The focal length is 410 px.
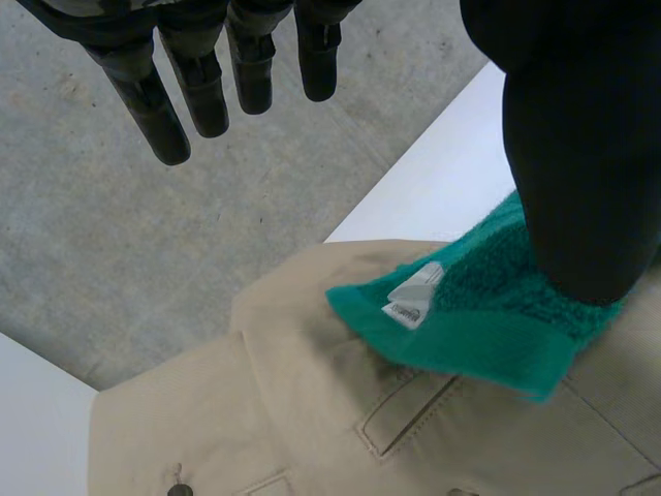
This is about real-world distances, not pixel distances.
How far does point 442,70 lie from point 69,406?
29.82 inches

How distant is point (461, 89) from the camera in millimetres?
696

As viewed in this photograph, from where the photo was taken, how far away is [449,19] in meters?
0.666

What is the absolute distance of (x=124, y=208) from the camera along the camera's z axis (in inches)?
22.94

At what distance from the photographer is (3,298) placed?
0.561m

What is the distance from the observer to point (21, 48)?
513 mm

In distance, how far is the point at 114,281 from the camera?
59.8 centimetres

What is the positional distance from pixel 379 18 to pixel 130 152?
0.430 meters

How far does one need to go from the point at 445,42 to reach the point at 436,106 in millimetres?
104

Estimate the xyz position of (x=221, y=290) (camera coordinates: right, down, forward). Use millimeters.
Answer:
(-175, 63, 646)

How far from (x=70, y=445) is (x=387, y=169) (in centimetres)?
58.9

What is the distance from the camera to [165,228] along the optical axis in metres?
0.604

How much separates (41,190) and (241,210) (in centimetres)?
26.9

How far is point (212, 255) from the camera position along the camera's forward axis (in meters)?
0.631

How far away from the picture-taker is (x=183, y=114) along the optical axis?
578 mm

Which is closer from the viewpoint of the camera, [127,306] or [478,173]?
[478,173]

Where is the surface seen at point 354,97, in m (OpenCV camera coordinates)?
(0.037, -0.246, 0.647)

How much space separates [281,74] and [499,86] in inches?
12.55

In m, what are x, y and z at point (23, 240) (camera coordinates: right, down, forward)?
(-0.425, -0.016, 0.554)

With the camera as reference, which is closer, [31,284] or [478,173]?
[478,173]

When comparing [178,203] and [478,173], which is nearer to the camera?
[478,173]
